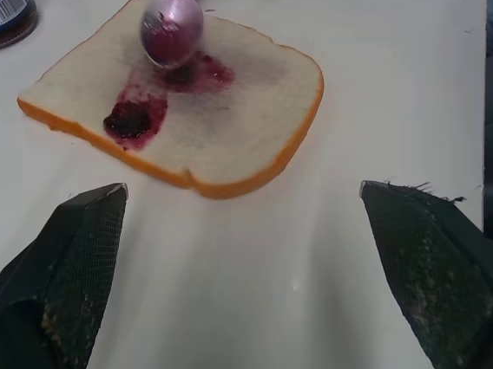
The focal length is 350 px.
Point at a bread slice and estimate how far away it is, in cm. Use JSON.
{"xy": [223, 142], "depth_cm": 16.4}
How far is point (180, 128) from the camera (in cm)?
16.8
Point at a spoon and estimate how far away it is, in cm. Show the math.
Position in the image: (171, 27)
Edges: (151, 1), (202, 21)
Size in the image = sqrt((202 - 151)**2 + (21 - 1)**2) = 55 px
Real size ~ 2.4 cm
Distance = focal length * real size / size in the image = 350 * 2.4 / 55 = 15.3 cm
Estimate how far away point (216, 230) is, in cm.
14.5
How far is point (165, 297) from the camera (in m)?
0.132
